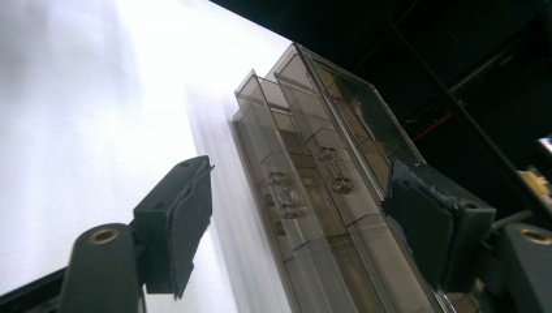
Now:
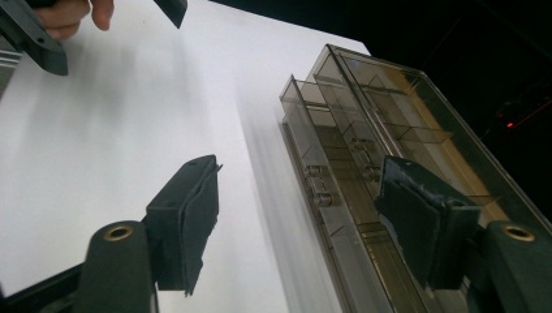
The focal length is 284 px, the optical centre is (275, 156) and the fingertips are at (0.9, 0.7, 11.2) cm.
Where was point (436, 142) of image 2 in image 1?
[383, 156]
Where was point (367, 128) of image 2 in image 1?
[337, 137]
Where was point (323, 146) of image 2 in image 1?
[289, 152]
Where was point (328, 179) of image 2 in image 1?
[293, 188]
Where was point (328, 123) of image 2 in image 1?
[285, 127]
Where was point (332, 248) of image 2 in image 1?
[290, 261]
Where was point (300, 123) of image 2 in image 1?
[256, 124]
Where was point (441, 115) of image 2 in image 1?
[386, 129]
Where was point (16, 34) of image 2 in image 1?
out of view
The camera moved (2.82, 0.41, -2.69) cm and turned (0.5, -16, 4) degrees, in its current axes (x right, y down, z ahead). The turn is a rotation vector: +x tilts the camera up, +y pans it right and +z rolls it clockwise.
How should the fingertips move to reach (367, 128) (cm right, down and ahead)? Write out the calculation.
Match in image 1: (337, 137)
Lens distortion: small
With the camera's turn undone = (337, 137) rotated by (-0.5, 16, -4) degrees = (426, 130)
Shift in x = 426 − 367 = 59 px
Pixels from centre = 426 − 275 = 151 px
Depth = (focal length × move right − pixels from centre × move ahead) / shift = (284 × 2.82 − 151 × (-2.69)) / 59 = (800.88 − (-406.19)) / 59 = 1207.07 / 59 = 20.5 cm
Right of the camera = (x − centre x) × depth / focal length = (367 − 275) × 20.5 / 284 = 6.6 cm
Down from the camera = (y − centre y) × depth / focal length = (128 − 156) × 20.5 / 284 = -2.0 cm
From the fingertips = (right, down, depth) − fingertips = (6.6, -2.0, 20.5) − (0.9, 0.7, 11.2) = (5.7, -2.7, 9.3) cm
Between the fingers? no
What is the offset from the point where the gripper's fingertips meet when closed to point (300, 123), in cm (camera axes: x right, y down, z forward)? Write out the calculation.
Match in image 1: (256, 124)
Lens distortion: small
With the camera's turn undone = (256, 124) rotated by (-0.5, 16, -4) degrees = (334, 125)
Shift in x = 334 − 300 = 34 px
Pixels from centre = 334 − 275 = 59 px
Depth = (focal length × move right − pixels from centre × move ahead) / shift = (284 × 2.82 − 59 × (-2.69)) / 34 = (800.88 − (-158.71)) / 34 = 959.59 / 34 = 28.2 cm
Right of the camera = (x − centre x) × depth / focal length = (300 − 275) × 28.2 / 284 = 2.5 cm
Down from the camera = (y − centre y) × depth / focal length = (123 − 156) × 28.2 / 284 = -3.3 cm
From the fingertips = (right, down, depth) − fingertips = (2.5, -3.3, 28.2) − (0.9, 0.7, 11.2) = (1.6, -4.0, 17.0) cm
Between the fingers? no
